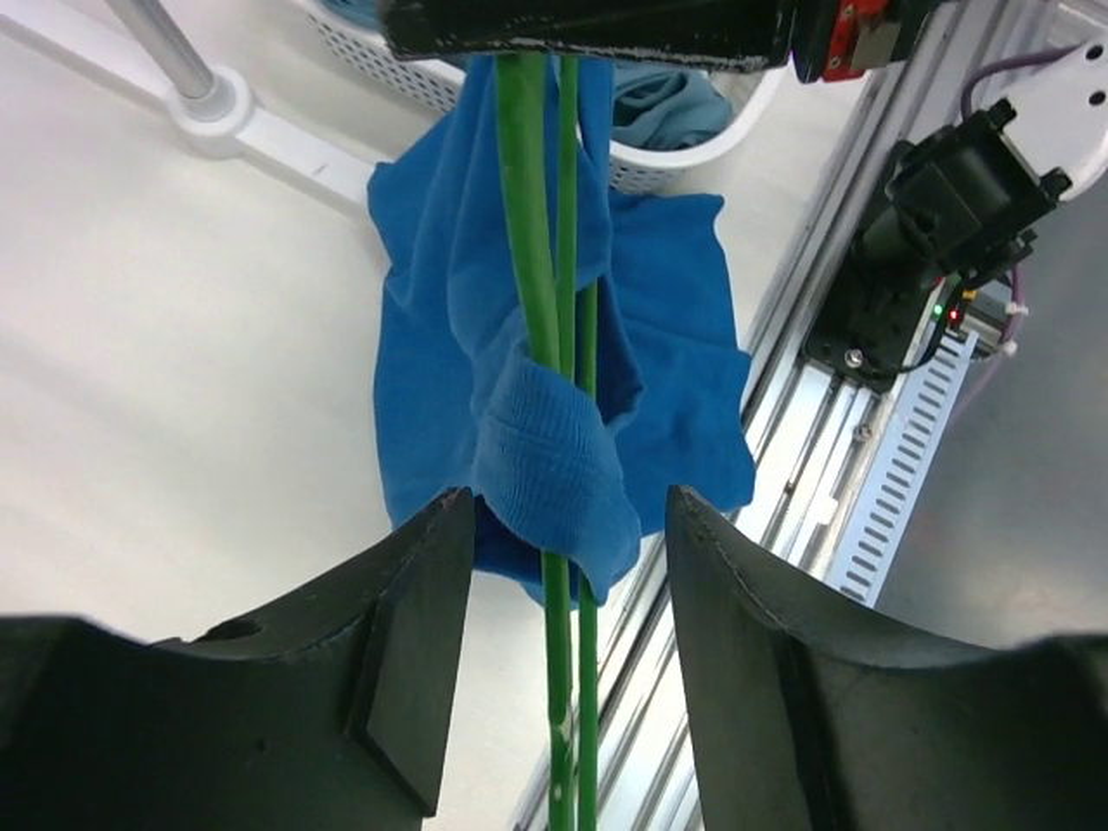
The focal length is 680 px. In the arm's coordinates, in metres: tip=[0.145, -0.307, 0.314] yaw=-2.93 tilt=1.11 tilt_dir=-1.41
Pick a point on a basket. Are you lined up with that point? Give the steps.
Basket: pixel (428, 82)
Spot straight below the gripper: (565, 506)
Offset right in the picture ≈ -0.072 m
Offset up in the picture ≈ 0.302 m
Picture right, in the arm's axes = (cos(yaw), sin(yaw)) = (cos(-2.93), sin(-2.93)) = (-0.978, -0.210)
Picture up, in the arm's axes = (-sin(yaw), cos(yaw)) = (0.210, -0.978)
Move = offset right × picture right + offset up × picture up = -0.072 × (-0.978, -0.210) + 0.302 × (0.210, -0.978) = (0.134, -0.280) m
Goal = tip + move = (0.145, -0.307) + (0.134, -0.280) = (0.279, -0.587) m
Distance to move = √(0.134² + (-0.280)²) = 0.310 m
Lined up (within 0.02 m)? 0.310 ≥ 0.02, so no
